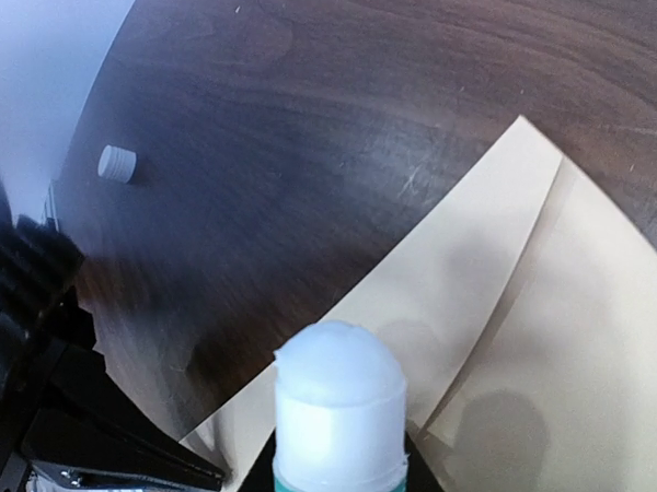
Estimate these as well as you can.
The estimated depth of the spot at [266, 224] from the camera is 14.1 cm.
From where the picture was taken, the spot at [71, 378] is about 10.7 cm away.
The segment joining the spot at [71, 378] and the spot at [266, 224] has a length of 9.6 cm.
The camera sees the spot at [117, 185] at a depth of 25.8 cm.
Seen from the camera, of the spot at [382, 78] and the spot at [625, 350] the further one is the spot at [382, 78].
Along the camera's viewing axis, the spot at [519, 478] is 7.3 cm out.
